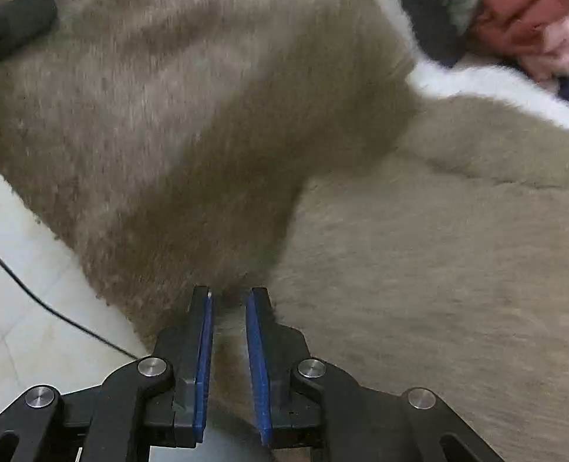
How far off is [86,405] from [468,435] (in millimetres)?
85

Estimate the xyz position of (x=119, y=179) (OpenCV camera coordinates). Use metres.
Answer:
(-0.058, -0.018, 0.117)

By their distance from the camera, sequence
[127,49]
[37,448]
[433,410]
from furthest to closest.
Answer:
[127,49], [433,410], [37,448]

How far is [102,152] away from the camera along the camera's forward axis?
0.12 meters

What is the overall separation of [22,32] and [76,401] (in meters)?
0.12

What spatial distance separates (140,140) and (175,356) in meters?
0.07

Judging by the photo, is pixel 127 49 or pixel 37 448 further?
pixel 127 49

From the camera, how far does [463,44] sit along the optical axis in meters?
0.26

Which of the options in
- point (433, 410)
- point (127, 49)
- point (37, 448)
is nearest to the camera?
point (37, 448)

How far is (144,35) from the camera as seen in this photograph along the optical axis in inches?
4.63

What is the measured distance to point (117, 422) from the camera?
60mm

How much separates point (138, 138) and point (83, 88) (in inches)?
1.17

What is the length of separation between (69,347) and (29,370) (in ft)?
0.59

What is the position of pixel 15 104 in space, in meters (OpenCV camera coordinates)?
(-0.093, -0.044, 0.095)

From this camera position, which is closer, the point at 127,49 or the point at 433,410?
the point at 433,410

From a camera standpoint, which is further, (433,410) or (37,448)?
(433,410)

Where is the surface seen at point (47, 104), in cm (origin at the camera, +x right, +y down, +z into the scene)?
(-8.3, -4.5, 10.3)

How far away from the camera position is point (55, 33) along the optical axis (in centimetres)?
10.1

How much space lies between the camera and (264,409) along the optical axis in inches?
2.91

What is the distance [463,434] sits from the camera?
6.1 centimetres

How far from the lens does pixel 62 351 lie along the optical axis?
2.669 ft

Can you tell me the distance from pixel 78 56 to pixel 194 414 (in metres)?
0.12

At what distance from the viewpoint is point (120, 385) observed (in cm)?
7.1
